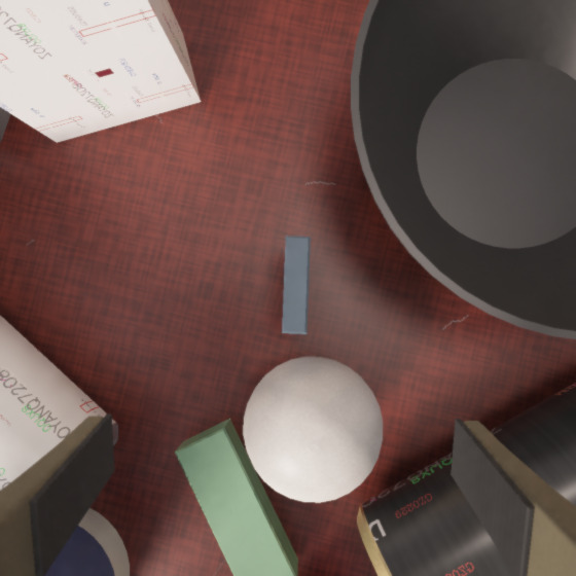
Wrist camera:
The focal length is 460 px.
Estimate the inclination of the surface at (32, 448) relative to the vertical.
63°.
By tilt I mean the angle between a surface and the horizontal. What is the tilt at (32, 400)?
53°.
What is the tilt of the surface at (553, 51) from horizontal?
52°.
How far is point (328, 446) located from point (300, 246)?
7.1 centimeters.
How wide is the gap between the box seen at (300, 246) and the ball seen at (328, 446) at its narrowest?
1.1 centimeters.
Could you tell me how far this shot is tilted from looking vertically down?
3°.
